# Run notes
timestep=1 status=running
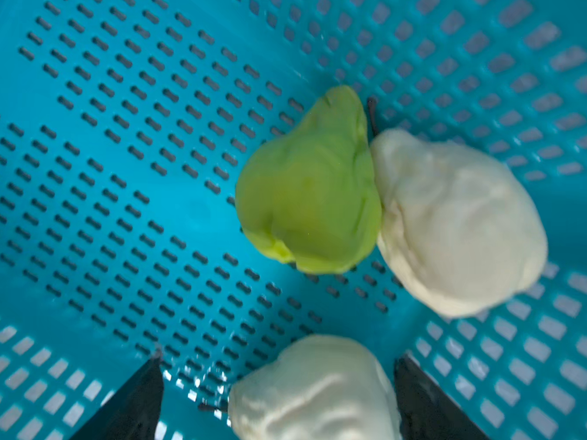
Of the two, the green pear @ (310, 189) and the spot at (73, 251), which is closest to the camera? Between the spot at (73, 251) and the green pear @ (310, 189), the nearer to the camera turns out to be the green pear @ (310, 189).
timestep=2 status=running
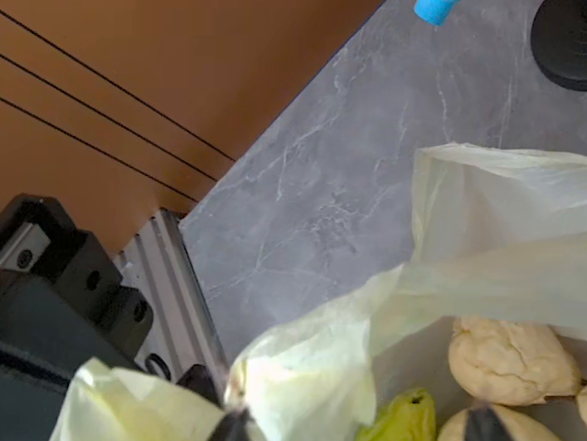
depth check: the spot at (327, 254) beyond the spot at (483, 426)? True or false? True.
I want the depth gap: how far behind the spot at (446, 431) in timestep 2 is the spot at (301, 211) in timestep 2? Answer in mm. The spot at (301, 211) in timestep 2 is farther from the camera than the spot at (446, 431) in timestep 2 by 221 mm.
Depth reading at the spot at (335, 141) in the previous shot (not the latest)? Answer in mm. The camera sees the spot at (335, 141) in the previous shot (not the latest) at a depth of 117 mm.
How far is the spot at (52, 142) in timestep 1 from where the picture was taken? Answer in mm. From the lens, the spot at (52, 142) in timestep 1 is about 160 mm away.
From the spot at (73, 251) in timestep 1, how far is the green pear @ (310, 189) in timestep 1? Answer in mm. The real-world distance between the spot at (73, 251) in timestep 1 and the green pear @ (310, 189) in timestep 1 is approximately 151 mm.
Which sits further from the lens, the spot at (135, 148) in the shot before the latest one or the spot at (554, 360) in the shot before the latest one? Depth comparison of the spot at (554, 360) in the shot before the latest one and the spot at (135, 148) in the shot before the latest one: the farther is the spot at (135, 148) in the shot before the latest one.
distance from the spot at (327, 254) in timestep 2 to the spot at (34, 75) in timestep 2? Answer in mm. The real-world distance between the spot at (327, 254) in timestep 2 and the spot at (34, 75) in timestep 2 is approximately 331 mm.
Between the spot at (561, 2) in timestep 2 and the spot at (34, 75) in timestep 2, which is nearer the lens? The nearer to the camera, of the spot at (34, 75) in timestep 2 and the spot at (561, 2) in timestep 2, is the spot at (561, 2) in timestep 2.
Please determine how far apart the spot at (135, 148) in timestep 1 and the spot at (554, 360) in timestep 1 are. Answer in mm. From the spot at (135, 148) in timestep 1 to the spot at (554, 360) in timestep 1 it is 222 mm.
